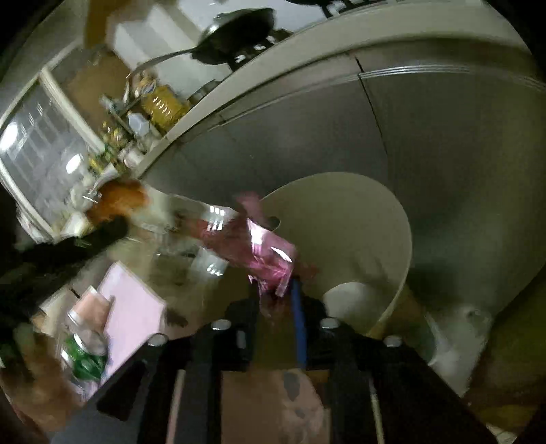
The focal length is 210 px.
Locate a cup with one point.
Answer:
(91, 301)

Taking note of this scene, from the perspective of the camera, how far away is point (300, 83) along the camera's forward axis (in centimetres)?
27.1

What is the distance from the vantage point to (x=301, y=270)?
124 mm

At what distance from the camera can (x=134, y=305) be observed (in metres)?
0.255

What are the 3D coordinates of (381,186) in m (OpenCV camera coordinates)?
(0.107, -0.048, 0.190)

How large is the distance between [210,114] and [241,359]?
56.1cm

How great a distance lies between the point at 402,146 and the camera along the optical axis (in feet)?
0.840

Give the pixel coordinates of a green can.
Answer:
[85,358]

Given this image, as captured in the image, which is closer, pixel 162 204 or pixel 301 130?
pixel 162 204

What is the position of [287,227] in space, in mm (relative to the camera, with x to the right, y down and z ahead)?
(18, -10, 304)

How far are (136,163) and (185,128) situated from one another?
46.3cm

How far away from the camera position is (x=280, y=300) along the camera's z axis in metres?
0.117

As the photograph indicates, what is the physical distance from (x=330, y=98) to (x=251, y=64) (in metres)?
0.143

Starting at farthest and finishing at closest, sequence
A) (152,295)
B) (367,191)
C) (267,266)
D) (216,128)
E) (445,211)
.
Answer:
(216,128)
(445,211)
(152,295)
(367,191)
(267,266)

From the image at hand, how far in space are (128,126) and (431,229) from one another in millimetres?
1349

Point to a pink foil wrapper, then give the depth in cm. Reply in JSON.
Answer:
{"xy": [262, 249], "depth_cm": 12.1}

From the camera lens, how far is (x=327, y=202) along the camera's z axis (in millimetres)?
267

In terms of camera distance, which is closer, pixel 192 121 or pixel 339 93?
pixel 339 93

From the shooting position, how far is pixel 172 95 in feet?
2.494

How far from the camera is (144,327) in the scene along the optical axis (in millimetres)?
210
